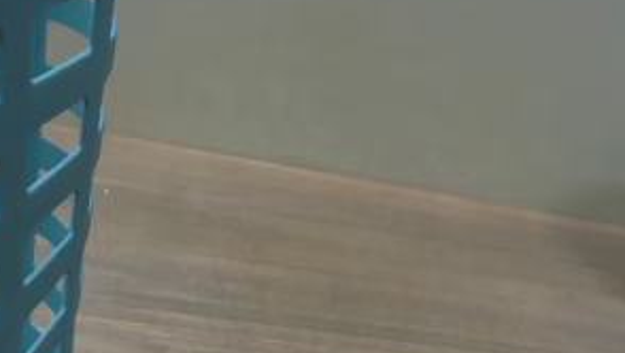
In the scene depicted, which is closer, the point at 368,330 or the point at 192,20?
the point at 368,330

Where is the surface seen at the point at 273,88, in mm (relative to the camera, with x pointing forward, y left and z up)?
(602, 33, 74)

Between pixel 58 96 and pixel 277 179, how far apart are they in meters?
0.449

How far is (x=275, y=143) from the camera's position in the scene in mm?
621

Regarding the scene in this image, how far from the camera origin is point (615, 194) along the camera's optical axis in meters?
0.613

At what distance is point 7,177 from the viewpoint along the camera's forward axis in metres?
0.128

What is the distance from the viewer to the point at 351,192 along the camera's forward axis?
59.1 centimetres

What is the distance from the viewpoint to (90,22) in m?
0.150

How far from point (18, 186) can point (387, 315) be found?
0.330m

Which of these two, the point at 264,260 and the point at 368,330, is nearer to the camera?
the point at 368,330

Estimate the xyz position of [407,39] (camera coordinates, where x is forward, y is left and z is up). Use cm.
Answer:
(57.6, -7.7, 11.0)

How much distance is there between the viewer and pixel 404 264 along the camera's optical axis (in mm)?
497

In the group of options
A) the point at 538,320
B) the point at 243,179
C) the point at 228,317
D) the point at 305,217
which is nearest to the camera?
the point at 228,317

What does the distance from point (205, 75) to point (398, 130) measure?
17.2 centimetres

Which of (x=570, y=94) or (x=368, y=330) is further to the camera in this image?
(x=570, y=94)

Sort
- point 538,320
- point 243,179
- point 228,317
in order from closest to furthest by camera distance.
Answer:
point 228,317 → point 538,320 → point 243,179

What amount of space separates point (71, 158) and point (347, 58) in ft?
1.461

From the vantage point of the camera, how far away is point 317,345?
0.394 m

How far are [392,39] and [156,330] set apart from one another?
1.039 ft

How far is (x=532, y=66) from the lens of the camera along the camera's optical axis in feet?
1.895

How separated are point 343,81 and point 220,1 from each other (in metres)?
0.119

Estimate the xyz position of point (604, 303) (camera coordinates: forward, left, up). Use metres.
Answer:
(0.492, -0.214, -0.092)

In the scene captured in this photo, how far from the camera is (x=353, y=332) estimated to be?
0.413 meters
